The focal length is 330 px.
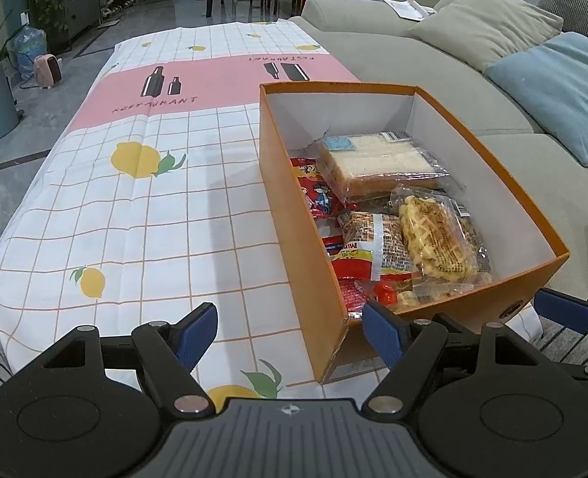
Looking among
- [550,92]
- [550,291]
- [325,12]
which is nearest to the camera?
[550,291]

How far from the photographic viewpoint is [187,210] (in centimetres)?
34.8

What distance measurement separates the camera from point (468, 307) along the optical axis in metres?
0.19

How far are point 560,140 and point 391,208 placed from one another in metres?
0.56

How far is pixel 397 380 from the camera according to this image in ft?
0.22

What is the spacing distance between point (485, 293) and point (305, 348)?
0.472 ft

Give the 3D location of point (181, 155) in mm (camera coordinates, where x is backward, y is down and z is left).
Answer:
(-413, -110, 150)

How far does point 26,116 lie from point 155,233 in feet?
5.74

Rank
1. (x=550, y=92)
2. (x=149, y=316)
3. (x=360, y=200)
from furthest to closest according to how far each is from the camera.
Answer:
(x=550, y=92)
(x=360, y=200)
(x=149, y=316)

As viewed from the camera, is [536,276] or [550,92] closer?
[536,276]

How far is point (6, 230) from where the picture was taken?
304 mm

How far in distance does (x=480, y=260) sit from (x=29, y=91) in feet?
8.17

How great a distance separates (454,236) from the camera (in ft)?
0.88

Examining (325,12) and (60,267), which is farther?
(325,12)

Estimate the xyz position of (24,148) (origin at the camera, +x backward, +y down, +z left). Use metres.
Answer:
(-1.074, -0.394, 1.204)

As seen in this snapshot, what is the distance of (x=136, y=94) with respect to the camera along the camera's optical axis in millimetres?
540

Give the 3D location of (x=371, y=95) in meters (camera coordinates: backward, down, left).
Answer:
(-0.362, -0.170, -0.093)

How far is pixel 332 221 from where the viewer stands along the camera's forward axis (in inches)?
13.02

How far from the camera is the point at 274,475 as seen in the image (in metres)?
0.04

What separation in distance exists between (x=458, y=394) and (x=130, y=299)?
27.9 cm

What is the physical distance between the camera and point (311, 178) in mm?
354

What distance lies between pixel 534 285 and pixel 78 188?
0.50m

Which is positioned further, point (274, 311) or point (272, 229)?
point (272, 229)
